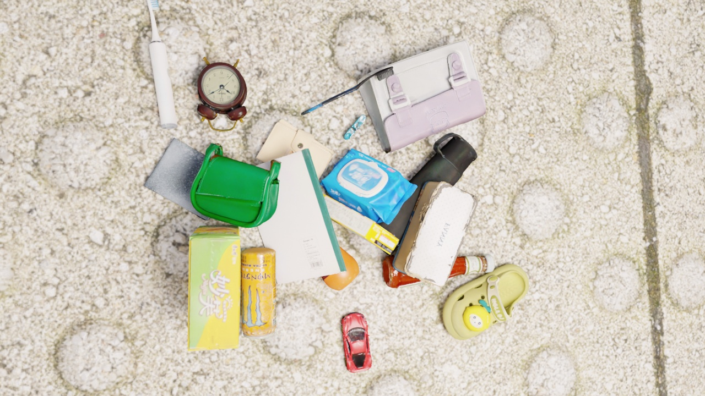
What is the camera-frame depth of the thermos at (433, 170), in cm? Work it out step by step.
Edges: (464, 138), (388, 231)
Real span across the view ≈ 21.5 cm
Span in the image = sqrt((464 - 388)^2 + (231 - 138)^2) = 120 px
Focal length ≈ 510 px
Depth = focal length * real span / span in the image = 510 * 21.5 / 120 = 91.4 cm
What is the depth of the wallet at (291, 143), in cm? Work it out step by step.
Edges: (267, 137), (325, 169)
Real span across the view ≈ 11.7 cm
Span in the image = sqrt((325 - 267)^2 + (169 - 137)^2) = 66 px
Depth = focal length * real span / span in the image = 510 * 11.7 / 66 = 90.4 cm
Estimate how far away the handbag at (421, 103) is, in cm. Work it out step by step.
Edges: (370, 116), (477, 73)
Real span across the view ≈ 20.6 cm
Span in the image = sqrt((477 - 370)^2 + (116 - 73)^2) = 115 px
Depth = focal length * real span / span in the image = 510 * 20.6 / 115 = 91.4 cm
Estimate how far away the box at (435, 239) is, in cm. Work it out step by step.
Edges: (454, 186), (416, 278)
Real span across the view ≈ 16.9 cm
Span in the image = sqrt((454 - 416)^2 + (278 - 186)^2) = 100 px
Depth = focal length * real span / span in the image = 510 * 16.9 / 100 = 86.2 cm
